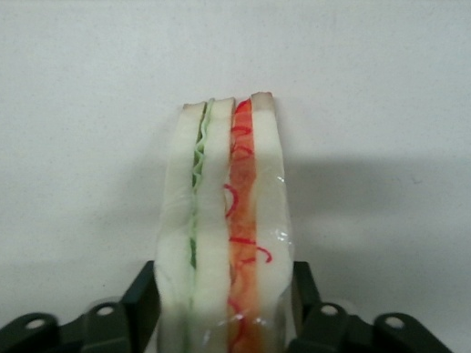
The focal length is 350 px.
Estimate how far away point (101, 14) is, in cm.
17.3
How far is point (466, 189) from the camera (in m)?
0.20
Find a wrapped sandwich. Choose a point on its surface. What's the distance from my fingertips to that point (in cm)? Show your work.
Where the fingertips would meet: pixel (229, 276), depth ≈ 16.3 cm
Wrapped sandwich: pixel (229, 250), depth ≈ 12.6 cm
Ahead = object depth − fingertip depth = 12.6 − 16.3 = -3.7 cm
Right of the fingertips ≈ 0.3 cm
Down from the fingertips ≈ -2.1 cm
Distance = √(ahead² + right² + down²) = √((-3.7)² + 0.3² + (-2.1)²) = 4.3 cm
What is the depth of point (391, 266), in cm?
20.1
